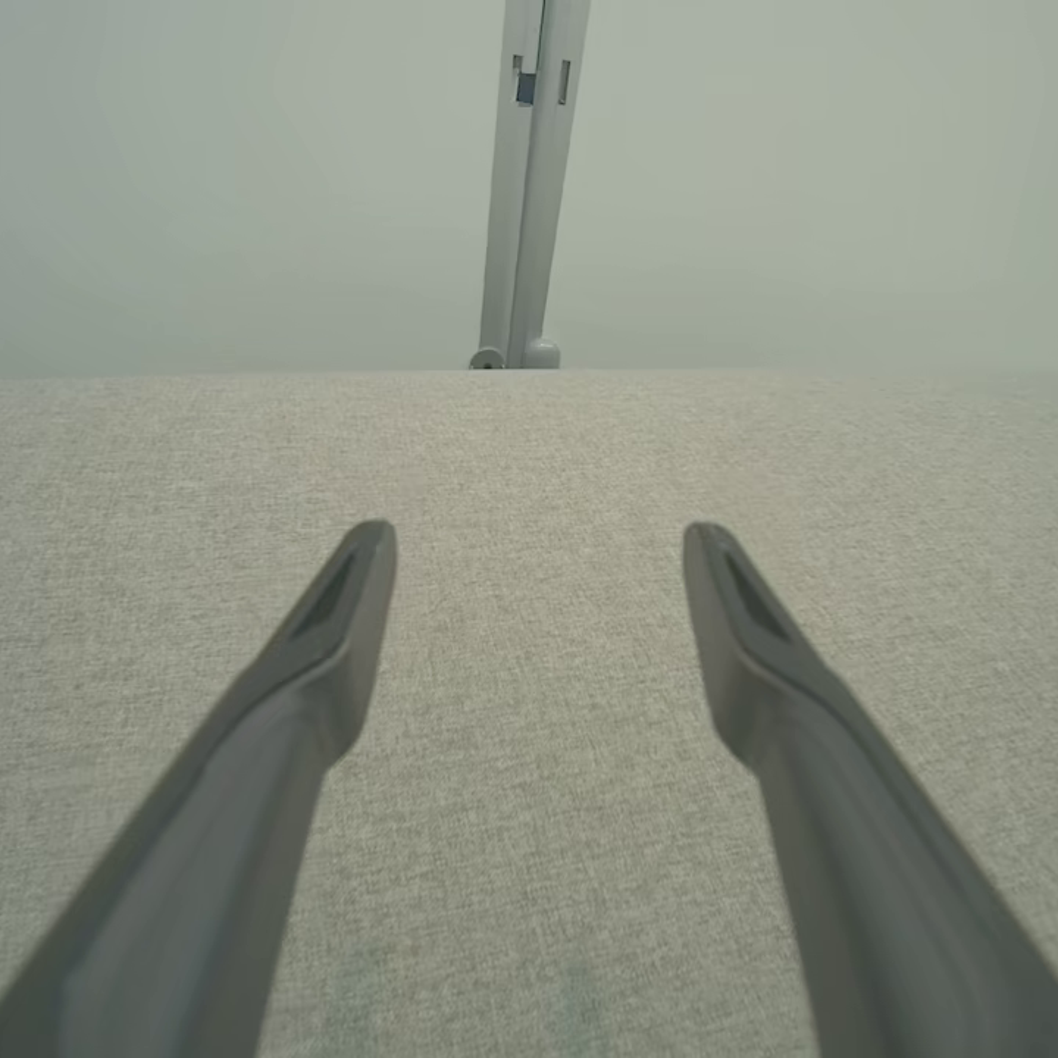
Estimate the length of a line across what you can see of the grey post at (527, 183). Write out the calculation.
Physical size ≈ 7.0 cm
Opposite edges: (491, 181), (564, 187)
Size in the image = √((564 - 491)² + (187 - 181)²) = 73 px
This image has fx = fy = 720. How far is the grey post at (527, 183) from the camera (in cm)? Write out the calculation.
Depth = focal length · physical size / size in the image = 720 · 7.0 / 73 = 69.0 cm
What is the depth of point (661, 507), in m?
0.30
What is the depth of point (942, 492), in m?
0.34
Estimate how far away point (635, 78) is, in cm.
63.8
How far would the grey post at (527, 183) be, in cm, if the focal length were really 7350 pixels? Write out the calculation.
Depth = focal length · physical size / size in the image = 7350 · 7.0 / 73 = 704.8 cm
